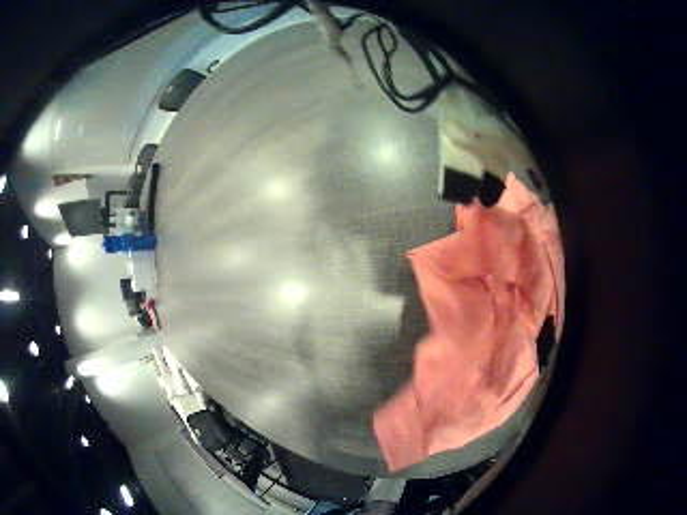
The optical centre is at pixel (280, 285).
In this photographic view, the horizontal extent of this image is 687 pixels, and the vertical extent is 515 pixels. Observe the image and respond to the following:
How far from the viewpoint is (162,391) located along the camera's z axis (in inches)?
129.17

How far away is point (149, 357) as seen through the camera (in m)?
3.183

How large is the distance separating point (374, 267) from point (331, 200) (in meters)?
0.083

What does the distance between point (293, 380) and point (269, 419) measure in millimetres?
168

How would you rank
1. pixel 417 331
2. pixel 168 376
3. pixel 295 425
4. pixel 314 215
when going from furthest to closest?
pixel 168 376 > pixel 295 425 > pixel 314 215 > pixel 417 331

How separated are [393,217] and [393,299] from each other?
0.078 m

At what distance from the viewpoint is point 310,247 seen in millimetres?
180

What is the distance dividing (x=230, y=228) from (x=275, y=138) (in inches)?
6.22

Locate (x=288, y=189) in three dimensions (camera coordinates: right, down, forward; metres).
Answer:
(0.012, -0.120, 0.182)

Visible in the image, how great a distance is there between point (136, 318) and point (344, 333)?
17.094 ft

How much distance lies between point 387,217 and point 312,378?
0.723 ft

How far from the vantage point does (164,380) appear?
2.064m

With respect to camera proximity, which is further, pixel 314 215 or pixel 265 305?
pixel 265 305

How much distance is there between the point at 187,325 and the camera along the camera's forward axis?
1.471 ft

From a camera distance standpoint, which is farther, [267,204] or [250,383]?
[250,383]

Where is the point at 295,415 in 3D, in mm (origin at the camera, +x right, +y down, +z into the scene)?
(29, 237, 242)

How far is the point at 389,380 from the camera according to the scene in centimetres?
14.4

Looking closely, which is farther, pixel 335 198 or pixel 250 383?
pixel 250 383

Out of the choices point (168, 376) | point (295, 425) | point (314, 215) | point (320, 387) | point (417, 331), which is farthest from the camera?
point (168, 376)

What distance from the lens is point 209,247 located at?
0.304 m

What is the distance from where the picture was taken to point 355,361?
167 mm

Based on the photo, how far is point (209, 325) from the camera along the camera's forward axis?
357 mm

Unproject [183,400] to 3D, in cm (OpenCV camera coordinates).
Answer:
(-122.6, 147.3, 158.1)
